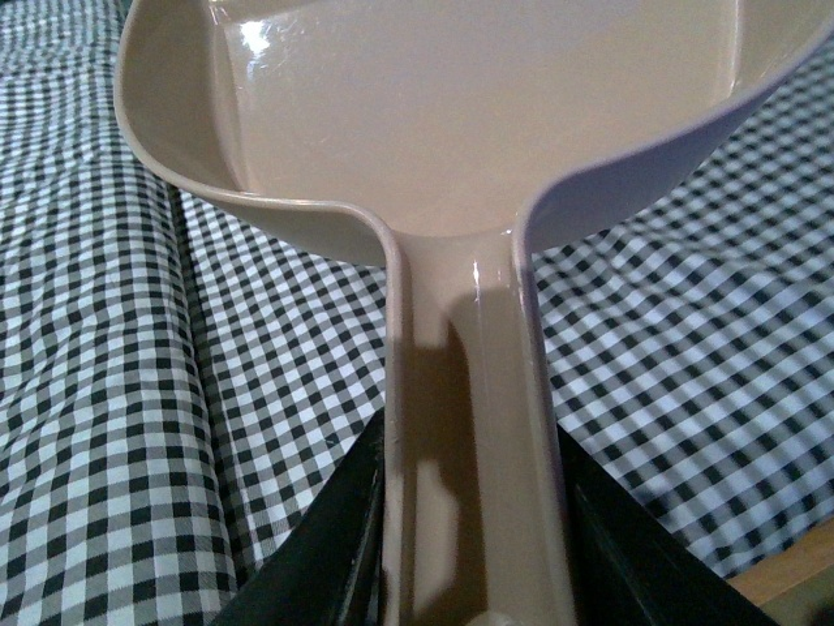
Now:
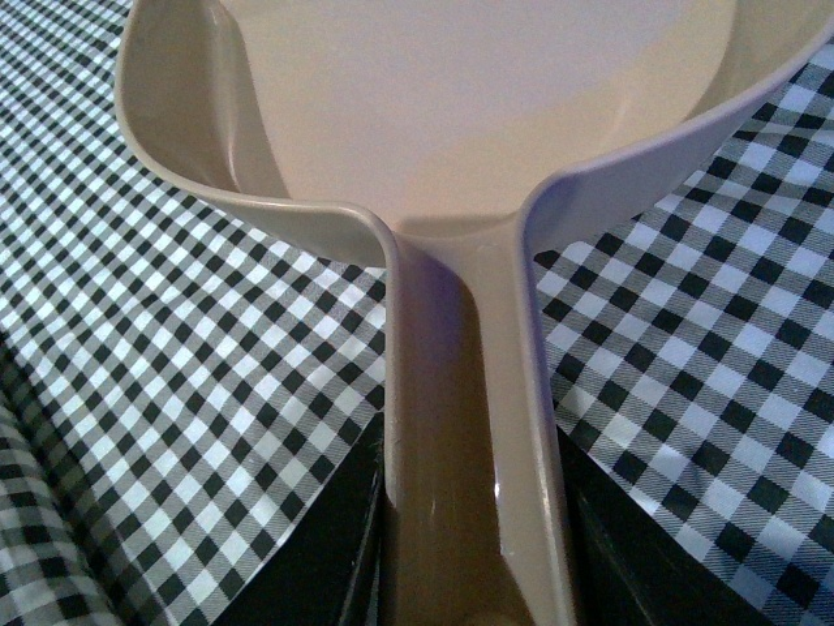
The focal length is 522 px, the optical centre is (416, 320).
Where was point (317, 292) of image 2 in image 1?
[370, 282]
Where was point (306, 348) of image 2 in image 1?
[351, 308]
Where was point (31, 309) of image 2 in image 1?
[210, 233]
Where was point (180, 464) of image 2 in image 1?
[259, 340]
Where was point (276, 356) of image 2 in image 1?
[334, 306]
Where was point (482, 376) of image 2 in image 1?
moved
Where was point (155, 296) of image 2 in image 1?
[282, 252]
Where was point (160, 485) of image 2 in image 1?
[244, 346]
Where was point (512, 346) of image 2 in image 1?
moved
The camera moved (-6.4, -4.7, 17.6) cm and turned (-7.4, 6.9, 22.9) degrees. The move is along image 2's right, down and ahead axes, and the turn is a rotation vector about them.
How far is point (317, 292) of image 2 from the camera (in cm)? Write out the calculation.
Match in image 1: (370, 282)
Lens distortion: small
Without the rotation = (370, 282) rotated by (7.4, -6.9, -22.9) degrees = (281, 248)
Disparity in y = 248 − 292 = -44 px
Pixels from centre = 248 − 320 = -72 px
Depth = (focal length × move down − pixels from centre × move ahead) / disparity = (522 × (-4.7) − (-72) × 17.6) / (-44) = (-2453.4 − (-1267.2)) / (-44) = -1186.2 / (-44) = 27.0 cm
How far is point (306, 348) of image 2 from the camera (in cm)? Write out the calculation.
Match in image 1: (351, 308)
Lens distortion: small
Without the rotation = (351, 308) rotated by (7.4, -6.9, -22.9) degrees = (274, 281)
Disparity in y = 281 − 348 = -67 px
Pixels from centre = 281 − 320 = -39 px
Depth = (focal length × move down − pixels from centre × move ahead) / disparity = (522 × (-4.7) − (-39) × 17.6) / (-67) = (-2453.4 − (-686.4)) / (-67) = -1767 / (-67) = 26.4 cm
